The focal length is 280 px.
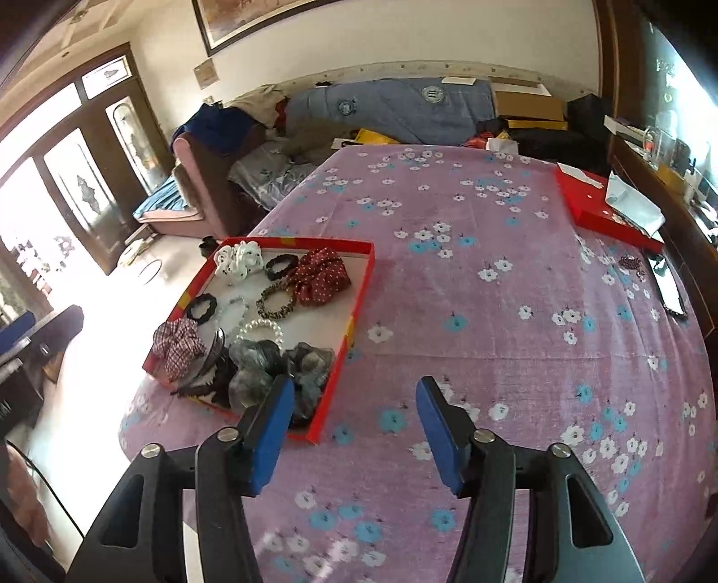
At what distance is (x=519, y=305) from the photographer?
0.974 feet

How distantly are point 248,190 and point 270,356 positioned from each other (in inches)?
63.73

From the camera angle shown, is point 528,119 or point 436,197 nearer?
point 436,197

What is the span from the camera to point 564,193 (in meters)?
0.421

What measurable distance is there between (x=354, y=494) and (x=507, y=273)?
0.322 m

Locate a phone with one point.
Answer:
(669, 289)

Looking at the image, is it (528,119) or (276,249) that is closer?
(276,249)

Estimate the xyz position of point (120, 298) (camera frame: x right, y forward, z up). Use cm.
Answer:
(-217.7, 188.2, 10.6)

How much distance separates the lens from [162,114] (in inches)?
83.63

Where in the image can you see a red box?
(601, 215)

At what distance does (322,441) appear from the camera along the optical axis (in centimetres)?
24.2

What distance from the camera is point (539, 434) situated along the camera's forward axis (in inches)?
7.98

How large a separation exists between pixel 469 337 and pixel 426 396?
0.206 m

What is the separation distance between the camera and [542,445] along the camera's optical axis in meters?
0.195

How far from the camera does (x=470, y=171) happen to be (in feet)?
1.697

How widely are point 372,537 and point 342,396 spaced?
145 mm

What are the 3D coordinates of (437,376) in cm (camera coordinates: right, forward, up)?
(8.4, 26.5, -6.8)

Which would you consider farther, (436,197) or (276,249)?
(436,197)

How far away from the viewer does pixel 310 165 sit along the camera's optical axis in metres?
1.501
